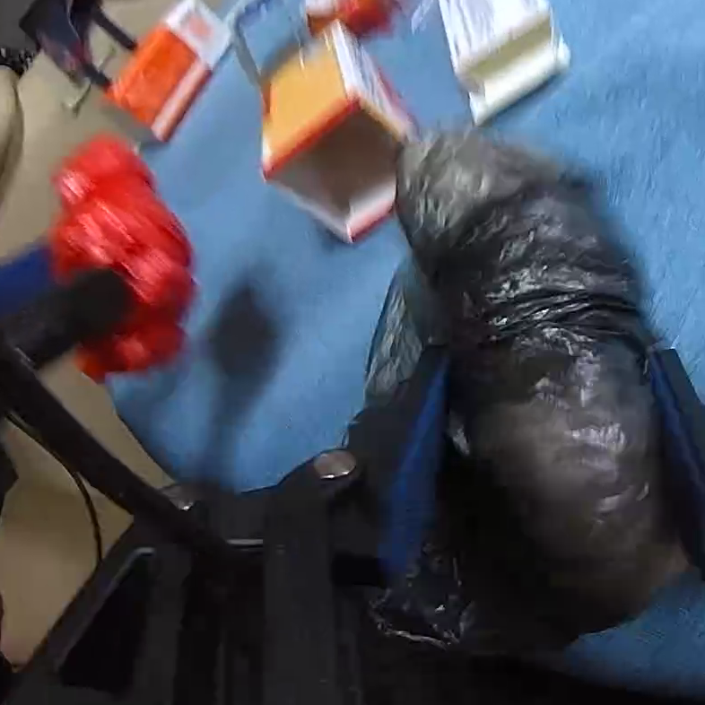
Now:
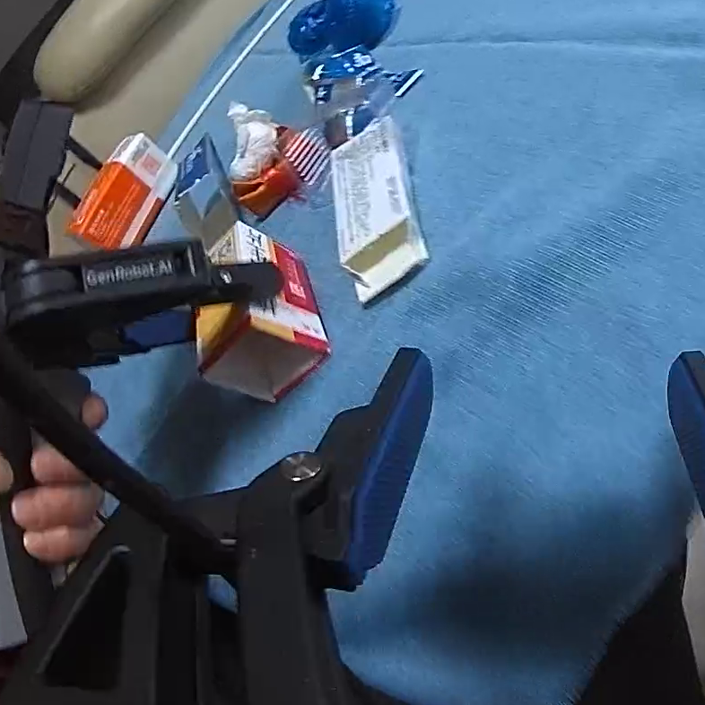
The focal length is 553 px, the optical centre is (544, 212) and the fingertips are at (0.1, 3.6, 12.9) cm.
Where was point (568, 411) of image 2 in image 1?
out of view
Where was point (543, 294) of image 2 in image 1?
out of view
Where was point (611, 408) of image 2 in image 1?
out of view
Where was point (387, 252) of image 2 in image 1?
[519, 59]
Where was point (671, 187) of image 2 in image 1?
out of view
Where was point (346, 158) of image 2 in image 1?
out of view
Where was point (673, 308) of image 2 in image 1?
out of view
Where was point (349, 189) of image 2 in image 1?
[462, 0]
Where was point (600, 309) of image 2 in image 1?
out of view
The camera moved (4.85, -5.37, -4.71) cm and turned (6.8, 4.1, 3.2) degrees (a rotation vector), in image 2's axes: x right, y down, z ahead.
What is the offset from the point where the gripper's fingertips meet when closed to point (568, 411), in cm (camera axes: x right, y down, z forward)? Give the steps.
In image 1: out of view, so can't triangulate
Estimated depth ≈ 18.7 cm
Right of the camera ≈ 0.8 cm
Down from the camera ≈ 7.1 cm
From the fingertips = (right, down, depth) − fingertips = (0.8, 7.1, 18.7) − (0.1, 3.6, 12.9) = (0.7, 3.5, 5.8) cm
Would the fingertips close on that exact spot? no
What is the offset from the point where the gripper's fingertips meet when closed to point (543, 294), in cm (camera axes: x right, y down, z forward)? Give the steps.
In image 1: out of view, so can't triangulate
Estimated depth ≈ 22.3 cm
Right of the camera = (x − centre x) × depth / focal length = (543 − 544) × 22.3 / 553 = 0.0 cm
Down from the camera = (y − centre y) × depth / focal length = (294 − 212) × 22.3 / 553 = 3.3 cm
From the fingertips = (right, down, depth) − fingertips = (0.0, 3.3, 22.3) − (0.1, 3.6, 12.9) = (-0.1, -0.3, 9.4) cm
Would the fingertips close on that exact spot? no
